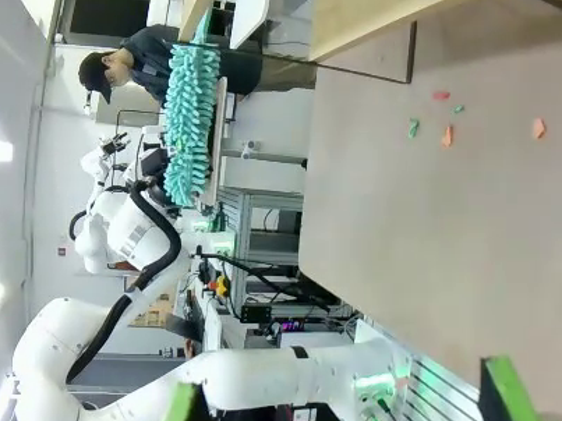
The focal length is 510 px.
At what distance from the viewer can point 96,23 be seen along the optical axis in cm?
614.2

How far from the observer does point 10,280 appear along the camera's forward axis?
4.92 m

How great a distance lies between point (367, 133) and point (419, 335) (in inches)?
14.16

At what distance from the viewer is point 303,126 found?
376.2 centimetres

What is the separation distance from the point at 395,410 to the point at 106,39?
21.079 feet

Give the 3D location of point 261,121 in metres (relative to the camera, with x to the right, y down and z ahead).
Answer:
(-0.150, -0.658, 3.714)

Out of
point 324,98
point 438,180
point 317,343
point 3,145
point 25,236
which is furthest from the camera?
point 25,236

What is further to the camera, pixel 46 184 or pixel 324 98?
pixel 46 184

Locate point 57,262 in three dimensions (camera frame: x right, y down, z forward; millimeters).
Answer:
(-2822, 636, 5924)

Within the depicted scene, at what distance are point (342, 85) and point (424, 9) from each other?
0.56 m

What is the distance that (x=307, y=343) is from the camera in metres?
2.52

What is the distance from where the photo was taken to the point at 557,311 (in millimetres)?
427

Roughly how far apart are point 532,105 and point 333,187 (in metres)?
0.52

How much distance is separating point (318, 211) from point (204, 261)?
1.81 m

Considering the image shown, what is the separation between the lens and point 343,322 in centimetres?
261.2

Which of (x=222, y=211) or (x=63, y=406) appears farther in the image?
(x=222, y=211)

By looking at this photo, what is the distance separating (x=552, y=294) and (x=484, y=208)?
14.4 centimetres

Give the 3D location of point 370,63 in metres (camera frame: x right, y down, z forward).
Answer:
(0.154, -0.260, 0.852)

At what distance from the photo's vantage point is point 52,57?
19.047ft

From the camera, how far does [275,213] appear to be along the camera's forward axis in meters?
3.15

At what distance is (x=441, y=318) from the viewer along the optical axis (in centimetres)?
61.2

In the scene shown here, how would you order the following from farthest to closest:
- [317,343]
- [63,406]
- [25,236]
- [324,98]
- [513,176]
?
[25,236], [317,343], [324,98], [63,406], [513,176]

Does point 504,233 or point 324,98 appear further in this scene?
point 324,98
